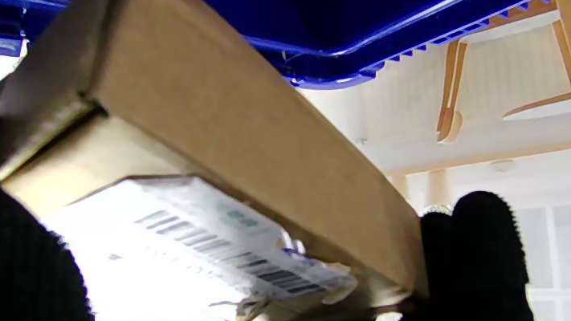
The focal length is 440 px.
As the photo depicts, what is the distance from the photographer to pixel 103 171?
0.246 ft

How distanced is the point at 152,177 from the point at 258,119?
0.025 meters

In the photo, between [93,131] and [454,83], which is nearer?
[93,131]

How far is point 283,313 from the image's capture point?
0.126 meters

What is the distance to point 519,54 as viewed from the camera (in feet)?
1.859

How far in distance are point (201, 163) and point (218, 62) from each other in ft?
0.074

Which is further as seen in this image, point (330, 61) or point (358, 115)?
point (358, 115)

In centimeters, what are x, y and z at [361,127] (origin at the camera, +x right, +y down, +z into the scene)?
(12.1, -5.0, 68.6)

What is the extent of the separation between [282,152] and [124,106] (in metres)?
0.036

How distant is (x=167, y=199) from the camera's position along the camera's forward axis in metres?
0.081

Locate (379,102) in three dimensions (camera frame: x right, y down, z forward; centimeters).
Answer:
(14.6, -8.9, 67.7)

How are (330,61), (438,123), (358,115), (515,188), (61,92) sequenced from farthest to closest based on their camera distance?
(358,115)
(438,123)
(515,188)
(330,61)
(61,92)

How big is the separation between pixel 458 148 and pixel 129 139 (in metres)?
0.578

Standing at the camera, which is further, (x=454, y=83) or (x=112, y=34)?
(x=454, y=83)

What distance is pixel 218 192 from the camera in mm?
80

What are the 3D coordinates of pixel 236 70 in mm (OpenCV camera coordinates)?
(-10, -18, 91)

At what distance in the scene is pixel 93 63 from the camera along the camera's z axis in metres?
0.066

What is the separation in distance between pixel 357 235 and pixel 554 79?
0.544 m

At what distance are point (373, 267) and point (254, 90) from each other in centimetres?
5.1

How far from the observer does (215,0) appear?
23.5 centimetres

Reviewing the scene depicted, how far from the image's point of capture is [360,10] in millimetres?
258

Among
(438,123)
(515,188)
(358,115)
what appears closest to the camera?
(515,188)

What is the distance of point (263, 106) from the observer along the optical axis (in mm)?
93
